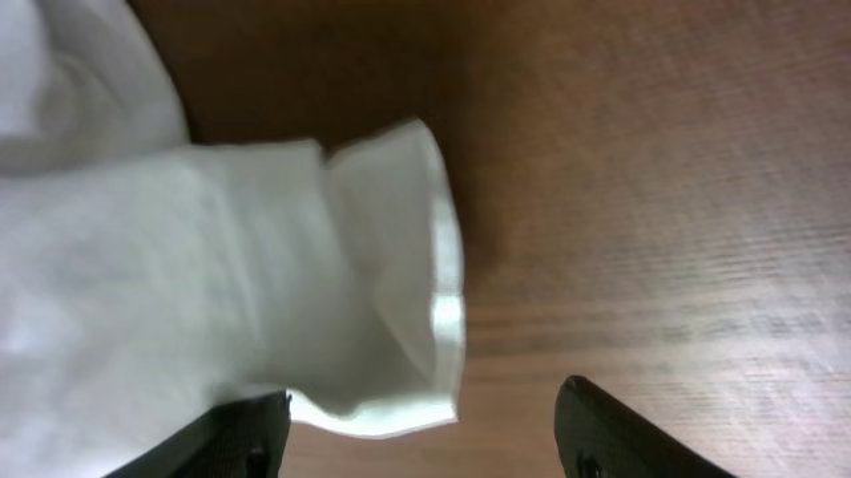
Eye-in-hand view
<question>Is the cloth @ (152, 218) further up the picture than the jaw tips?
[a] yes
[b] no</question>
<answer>a</answer>
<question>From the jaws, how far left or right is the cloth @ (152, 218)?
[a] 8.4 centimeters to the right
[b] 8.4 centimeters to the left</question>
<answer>b</answer>
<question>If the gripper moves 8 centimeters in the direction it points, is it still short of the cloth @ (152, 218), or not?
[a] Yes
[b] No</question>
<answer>b</answer>
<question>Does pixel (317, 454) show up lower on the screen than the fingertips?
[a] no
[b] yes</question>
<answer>b</answer>
